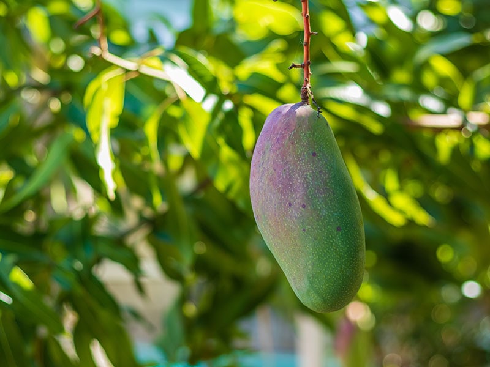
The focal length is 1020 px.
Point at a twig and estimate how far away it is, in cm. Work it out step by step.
Position in the image: (138, 68)
Edge pixels: (91, 48), (184, 92)
Size in pixels = sqrt((184 - 91)**2 + (92 - 48)**2) = 103 px
Real size ~ 10.3 cm
Distance = focal length * real size / size in pixels = 1020 * 10.3 / 103 = 102.0 cm
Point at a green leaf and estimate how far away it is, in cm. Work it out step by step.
Position in the image: (105, 119)
Edge pixels: (105, 69), (108, 196)
Size in pixels = sqrt((108 - 105)**2 + (196 - 69)**2) = 127 px
Real size ~ 12.9 cm
Distance = focal length * real size / size in pixels = 1020 * 12.9 / 127 = 103.6 cm
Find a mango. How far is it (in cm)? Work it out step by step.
Position in the image: (309, 207)
Edge pixels: (281, 106), (334, 309)
Size in pixels = sqrt((334 - 281)**2 + (309 - 106)**2) = 210 px
Real size ~ 14.5 cm
Distance = focal length * real size / size in pixels = 1020 * 14.5 / 210 = 70.4 cm
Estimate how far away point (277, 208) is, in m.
0.705
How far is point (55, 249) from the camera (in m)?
1.262
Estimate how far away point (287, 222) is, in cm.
70.3
